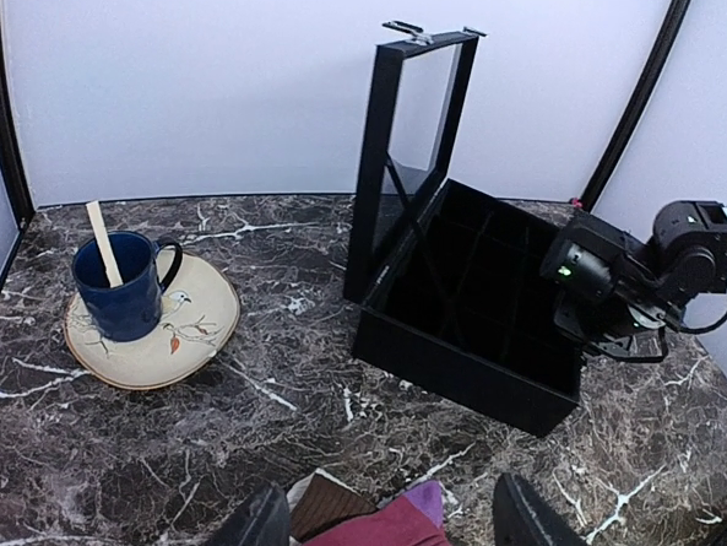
- from the fingertips, is the beige saucer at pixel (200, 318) under 10 inches away
- Nope
- from the fingertips, is the dark blue cup under 26 inches away
- Yep
- from the fingertips, is the black case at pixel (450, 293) under 9.4 inches away
- Nope
